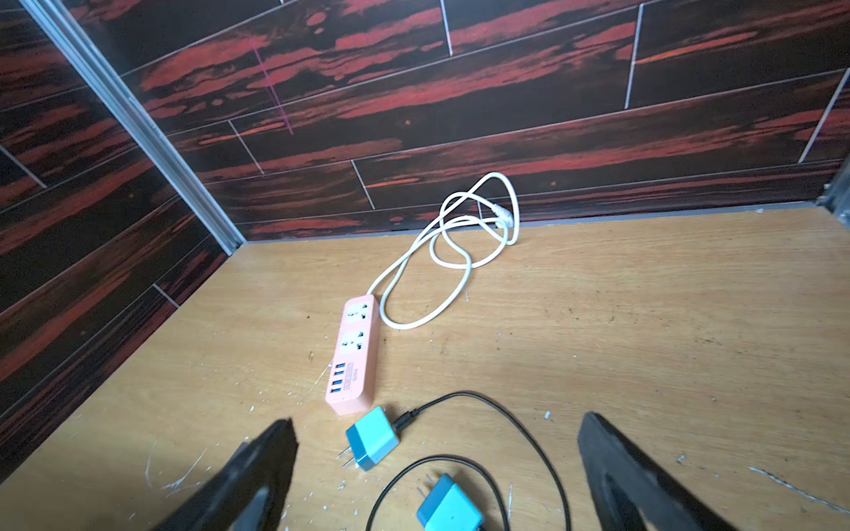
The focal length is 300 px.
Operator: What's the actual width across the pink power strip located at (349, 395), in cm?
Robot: About 5.6 cm.
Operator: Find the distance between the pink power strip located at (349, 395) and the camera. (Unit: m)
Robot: Somewhere near 0.352 m.
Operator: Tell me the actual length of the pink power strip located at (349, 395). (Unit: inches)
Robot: I'd guess 6.3 in.
